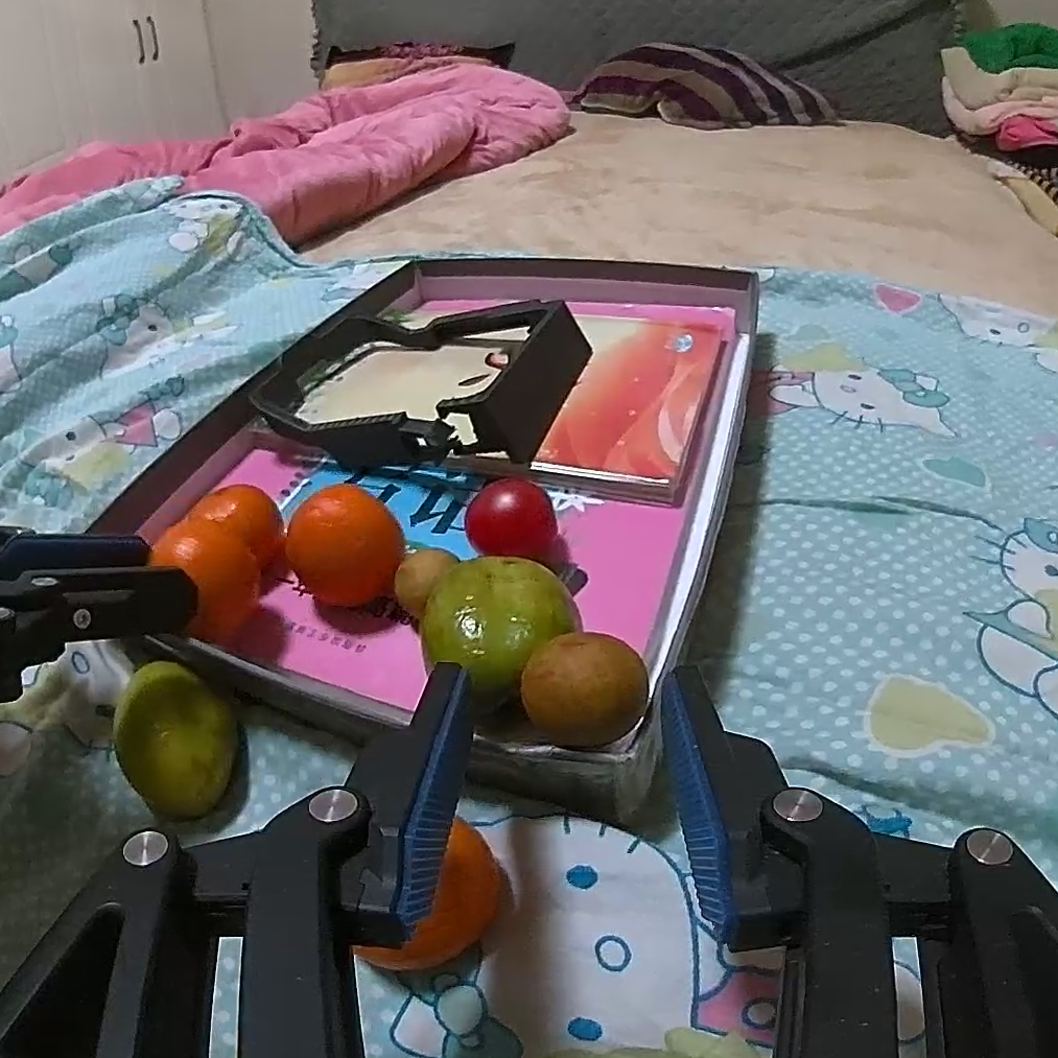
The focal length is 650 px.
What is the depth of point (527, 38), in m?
1.60
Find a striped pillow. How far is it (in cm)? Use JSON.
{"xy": [711, 79], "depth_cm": 114.9}
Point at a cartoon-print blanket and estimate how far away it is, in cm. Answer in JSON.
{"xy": [1056, 534], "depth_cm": 20.0}
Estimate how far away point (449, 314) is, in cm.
36.5
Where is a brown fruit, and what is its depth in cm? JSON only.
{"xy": [586, 687], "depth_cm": 12.8}
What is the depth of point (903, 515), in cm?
21.5
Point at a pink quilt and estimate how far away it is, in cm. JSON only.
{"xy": [377, 137], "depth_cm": 74.3}
